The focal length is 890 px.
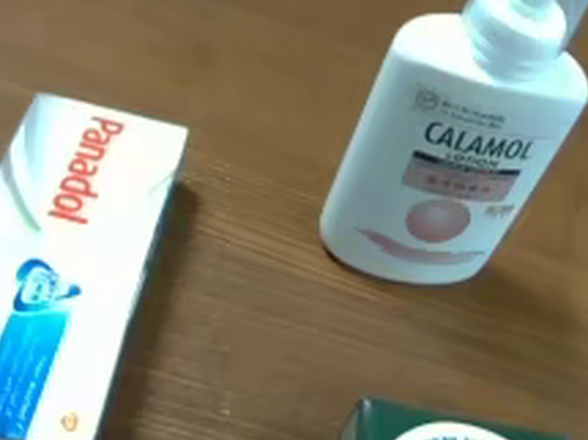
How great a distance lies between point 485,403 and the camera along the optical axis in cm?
28.6

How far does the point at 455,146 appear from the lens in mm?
259

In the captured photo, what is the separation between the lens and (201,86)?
1.175 feet

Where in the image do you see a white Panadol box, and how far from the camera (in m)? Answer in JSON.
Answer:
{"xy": [36, 291], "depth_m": 0.246}

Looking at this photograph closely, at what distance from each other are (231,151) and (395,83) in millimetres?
99

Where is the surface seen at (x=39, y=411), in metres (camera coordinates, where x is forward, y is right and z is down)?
(0.225, -0.060, 0.046)

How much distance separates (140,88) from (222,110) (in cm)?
3.2

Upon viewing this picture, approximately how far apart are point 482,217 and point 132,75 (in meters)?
0.152

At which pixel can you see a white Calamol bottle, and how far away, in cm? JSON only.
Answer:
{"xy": [460, 129], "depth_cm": 25.5}

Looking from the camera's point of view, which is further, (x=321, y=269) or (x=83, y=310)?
(x=321, y=269)

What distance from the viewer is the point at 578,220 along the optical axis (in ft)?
1.171

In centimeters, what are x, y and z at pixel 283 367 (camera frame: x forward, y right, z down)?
(27.8, -0.3, 4.5)

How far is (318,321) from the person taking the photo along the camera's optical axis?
0.963 ft

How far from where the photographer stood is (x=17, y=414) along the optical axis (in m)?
0.224

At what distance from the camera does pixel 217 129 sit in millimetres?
343

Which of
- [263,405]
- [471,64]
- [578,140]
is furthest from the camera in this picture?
[578,140]

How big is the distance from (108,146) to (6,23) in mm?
102

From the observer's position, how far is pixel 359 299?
0.304m

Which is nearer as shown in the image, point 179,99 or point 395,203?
point 395,203
